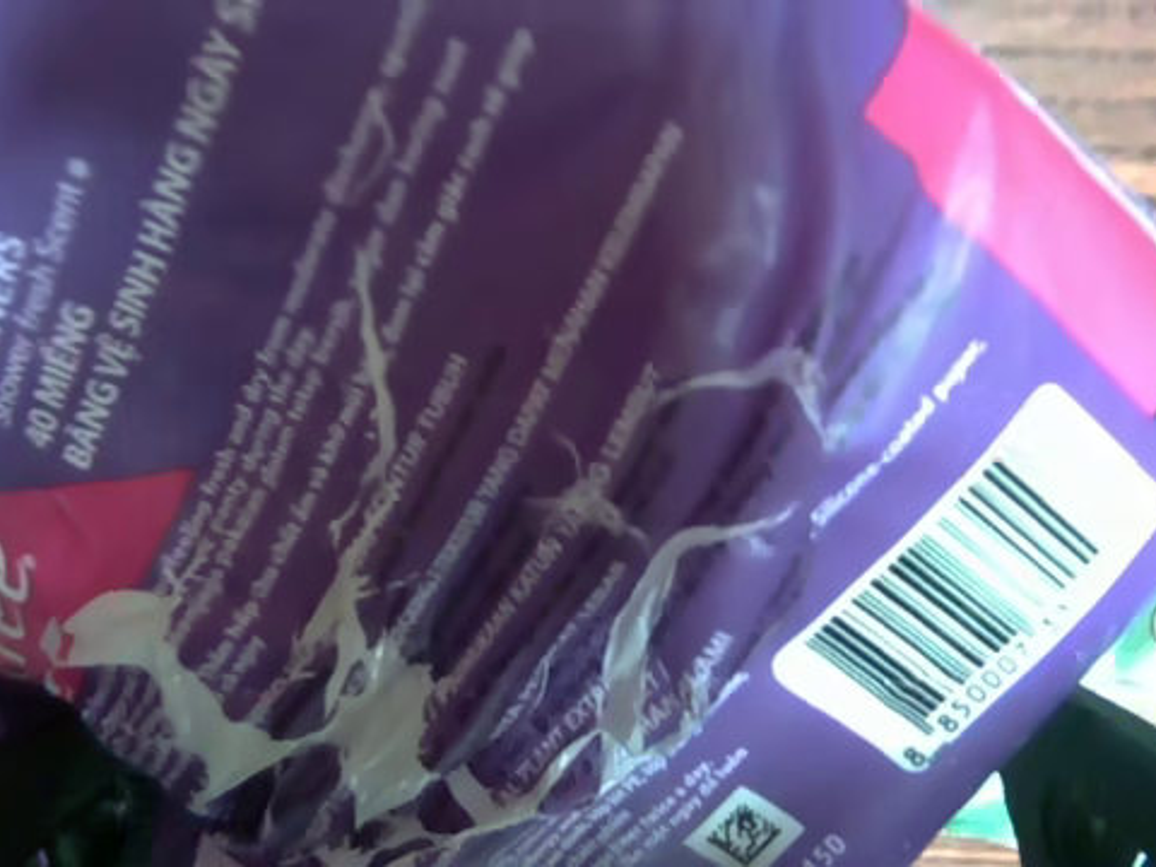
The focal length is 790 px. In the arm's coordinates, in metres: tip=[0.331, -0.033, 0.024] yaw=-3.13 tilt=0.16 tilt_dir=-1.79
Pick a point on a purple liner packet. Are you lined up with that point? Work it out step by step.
Purple liner packet: pixel (526, 362)
Where the gripper would land: (571, 713)
Error right in the image ≈ -0.004 m
Error up in the image ≈ 0.048 m
Image right, in the arm's axes = (cos(yaw), sin(yaw)) = (cos(-3.13), sin(-3.13)) = (-1.000, -0.012)
Image up, in the arm's axes = (-sin(yaw), cos(yaw)) = (0.012, -1.000)
Move = error right · image right + error up · image up = -0.004 · (-1.000, -0.012) + 0.048 · (0.012, -1.000) = (0.005, -0.048) m
Goal = tip + move = (0.331, -0.033) + (0.005, -0.048) = (0.336, -0.081) m
Distance to move = √(0.005² + (-0.048)²) = 0.048 m
Lined up (within 0.02 m)? 0.048 ≥ 0.02, so no
